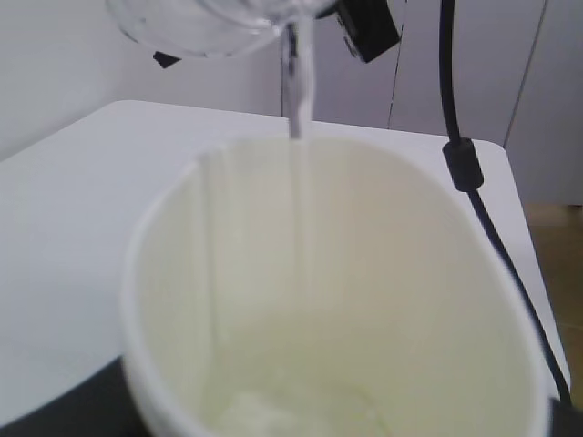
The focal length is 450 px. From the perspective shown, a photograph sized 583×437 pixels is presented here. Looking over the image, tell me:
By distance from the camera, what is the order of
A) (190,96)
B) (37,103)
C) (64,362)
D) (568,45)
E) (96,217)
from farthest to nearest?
(568,45) → (190,96) → (37,103) → (96,217) → (64,362)

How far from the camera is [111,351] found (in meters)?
0.305

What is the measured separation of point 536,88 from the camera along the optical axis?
1.313 meters

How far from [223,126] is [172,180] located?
0.184 metres

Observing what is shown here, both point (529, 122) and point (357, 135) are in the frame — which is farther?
point (529, 122)

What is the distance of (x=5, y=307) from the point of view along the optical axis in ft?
1.111

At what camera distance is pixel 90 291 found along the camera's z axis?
0.354 m

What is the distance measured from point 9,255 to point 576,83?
4.709ft

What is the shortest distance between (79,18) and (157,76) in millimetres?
196

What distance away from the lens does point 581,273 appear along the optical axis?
1.332 metres

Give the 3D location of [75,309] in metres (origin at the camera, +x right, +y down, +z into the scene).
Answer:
(-0.161, 0.079, 0.337)

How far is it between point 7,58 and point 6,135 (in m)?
0.085

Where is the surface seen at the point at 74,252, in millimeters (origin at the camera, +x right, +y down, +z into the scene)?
(-190, 43, 394)

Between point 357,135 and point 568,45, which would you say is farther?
point 568,45

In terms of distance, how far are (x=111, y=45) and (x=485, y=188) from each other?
0.545m

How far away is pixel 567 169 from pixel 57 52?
4.826 feet

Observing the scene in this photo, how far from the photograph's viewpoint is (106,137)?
0.594m

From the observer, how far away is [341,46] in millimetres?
1355

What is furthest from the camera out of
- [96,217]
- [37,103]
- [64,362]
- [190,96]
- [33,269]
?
[190,96]

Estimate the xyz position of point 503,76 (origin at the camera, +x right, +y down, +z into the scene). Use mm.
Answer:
(612, -370, 1309)

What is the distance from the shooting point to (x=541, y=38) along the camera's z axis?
4.058 ft

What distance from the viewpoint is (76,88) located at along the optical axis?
2.007ft
